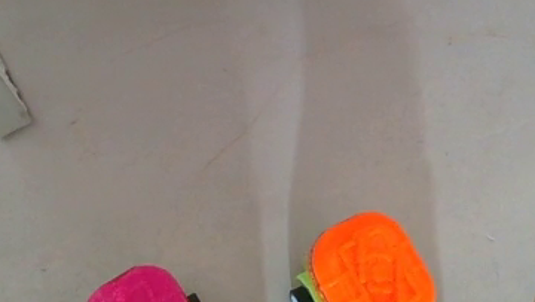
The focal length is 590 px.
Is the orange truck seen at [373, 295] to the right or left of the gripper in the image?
right

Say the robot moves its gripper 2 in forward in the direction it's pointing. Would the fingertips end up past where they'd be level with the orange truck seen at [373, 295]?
Yes.

